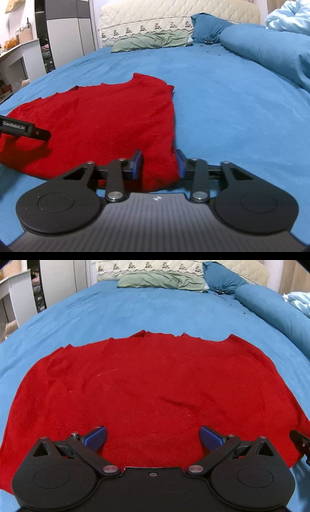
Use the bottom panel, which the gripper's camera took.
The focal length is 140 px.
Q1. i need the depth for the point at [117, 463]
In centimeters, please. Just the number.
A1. 11.1

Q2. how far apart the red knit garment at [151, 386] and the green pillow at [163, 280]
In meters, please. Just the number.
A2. 0.950

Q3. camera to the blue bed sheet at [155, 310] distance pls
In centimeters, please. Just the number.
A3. 37.9

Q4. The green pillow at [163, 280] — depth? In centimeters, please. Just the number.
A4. 74.4

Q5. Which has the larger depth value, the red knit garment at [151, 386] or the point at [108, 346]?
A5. point at [108, 346]

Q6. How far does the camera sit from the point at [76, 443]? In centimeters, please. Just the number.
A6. 8.0

